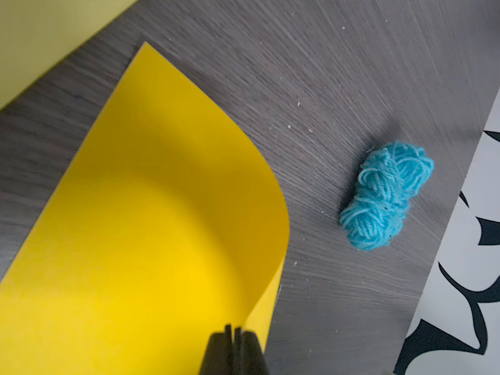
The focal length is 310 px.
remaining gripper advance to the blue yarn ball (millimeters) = 136
